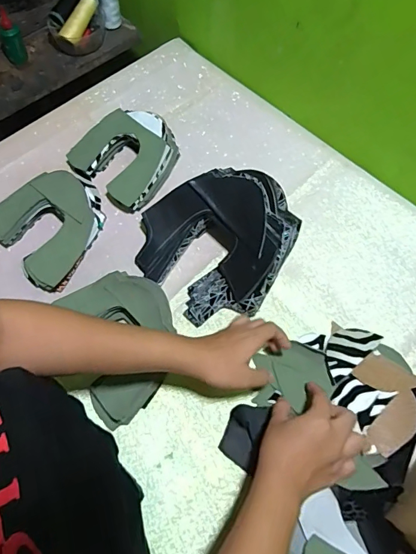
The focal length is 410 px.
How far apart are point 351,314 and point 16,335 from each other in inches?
17.61

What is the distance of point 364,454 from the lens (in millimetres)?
544

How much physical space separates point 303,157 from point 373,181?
11.5cm

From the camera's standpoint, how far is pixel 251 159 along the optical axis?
0.69m

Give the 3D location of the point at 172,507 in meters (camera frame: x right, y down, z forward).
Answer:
(-0.047, 0.252, 0.521)

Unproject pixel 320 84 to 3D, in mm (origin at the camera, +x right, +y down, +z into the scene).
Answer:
(183, -321, 654)

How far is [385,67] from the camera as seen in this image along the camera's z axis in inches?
22.31

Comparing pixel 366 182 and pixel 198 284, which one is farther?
pixel 366 182

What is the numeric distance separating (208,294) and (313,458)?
0.22 m

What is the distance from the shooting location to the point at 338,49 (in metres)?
0.58

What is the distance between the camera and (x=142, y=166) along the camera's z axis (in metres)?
0.62

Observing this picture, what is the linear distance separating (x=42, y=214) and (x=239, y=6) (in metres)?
0.49

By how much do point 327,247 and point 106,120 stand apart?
1.347 ft

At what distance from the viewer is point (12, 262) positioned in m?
0.61

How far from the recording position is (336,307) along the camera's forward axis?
0.62 meters

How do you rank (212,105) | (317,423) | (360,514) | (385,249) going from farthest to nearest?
(212,105) > (385,249) > (360,514) > (317,423)

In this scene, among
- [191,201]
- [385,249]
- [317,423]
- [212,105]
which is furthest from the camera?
[212,105]

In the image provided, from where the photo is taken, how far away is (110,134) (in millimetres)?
634

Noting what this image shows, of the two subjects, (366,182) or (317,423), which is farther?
(366,182)

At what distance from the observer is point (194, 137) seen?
72.0cm

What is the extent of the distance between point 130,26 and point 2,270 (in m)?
0.61

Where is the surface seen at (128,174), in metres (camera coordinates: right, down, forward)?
(-0.128, -0.168, 0.625)

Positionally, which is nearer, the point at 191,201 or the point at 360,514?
the point at 360,514
